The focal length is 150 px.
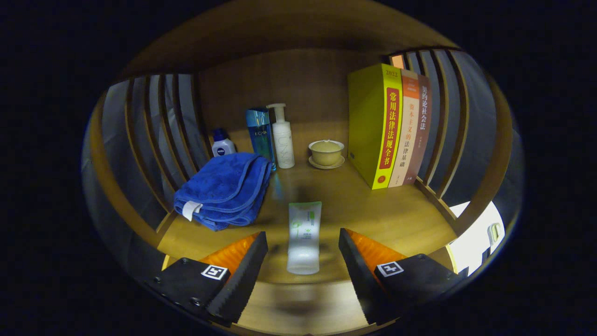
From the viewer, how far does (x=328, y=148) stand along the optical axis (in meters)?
0.35

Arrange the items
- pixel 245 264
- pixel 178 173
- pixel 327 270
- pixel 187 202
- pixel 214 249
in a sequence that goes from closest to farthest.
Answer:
pixel 245 264 → pixel 327 270 → pixel 214 249 → pixel 187 202 → pixel 178 173

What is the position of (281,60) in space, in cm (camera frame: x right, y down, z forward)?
(-5.3, -33.9, 28.5)

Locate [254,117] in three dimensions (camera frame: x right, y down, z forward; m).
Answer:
(-0.110, -0.148, 0.315)

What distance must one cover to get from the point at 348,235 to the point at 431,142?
0.29 meters

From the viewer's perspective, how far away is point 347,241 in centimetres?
11.6

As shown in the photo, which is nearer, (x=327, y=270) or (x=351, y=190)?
(x=327, y=270)

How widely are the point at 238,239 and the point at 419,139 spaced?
15.65 inches

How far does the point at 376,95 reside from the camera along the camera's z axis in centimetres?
21.4

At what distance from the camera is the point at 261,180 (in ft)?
0.90

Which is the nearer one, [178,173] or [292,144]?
[178,173]

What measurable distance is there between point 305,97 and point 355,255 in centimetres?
39.7

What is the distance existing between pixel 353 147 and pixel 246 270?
1.274 feet

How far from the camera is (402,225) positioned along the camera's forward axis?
0.21 metres

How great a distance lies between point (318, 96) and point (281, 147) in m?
0.18

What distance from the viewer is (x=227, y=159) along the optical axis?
0.30 meters

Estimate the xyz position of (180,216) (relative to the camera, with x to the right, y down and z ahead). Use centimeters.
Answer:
(-27.9, 11.1, 25.2)

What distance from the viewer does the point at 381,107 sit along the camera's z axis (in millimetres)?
211

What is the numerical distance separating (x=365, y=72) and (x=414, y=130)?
16.6cm

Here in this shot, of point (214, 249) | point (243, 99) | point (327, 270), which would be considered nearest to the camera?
point (327, 270)

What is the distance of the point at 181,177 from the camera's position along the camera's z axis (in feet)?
0.95

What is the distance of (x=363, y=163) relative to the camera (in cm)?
33.4
